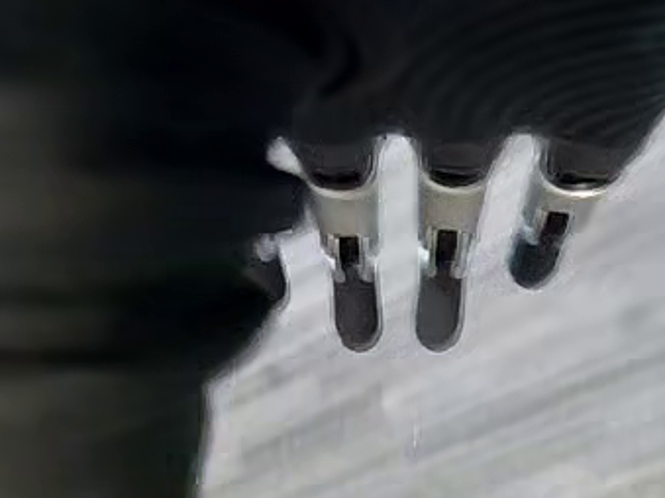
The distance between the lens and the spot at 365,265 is 5.8 inches.
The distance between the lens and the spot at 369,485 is 22.6 inches.
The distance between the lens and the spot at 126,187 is 1.6 inches.
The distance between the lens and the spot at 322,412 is 24.4 inches.
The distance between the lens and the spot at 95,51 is 1.4 inches.
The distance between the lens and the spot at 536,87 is 2.3 inches.
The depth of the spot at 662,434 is 17.6 inches.
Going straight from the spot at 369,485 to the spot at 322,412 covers 3.6 inches.
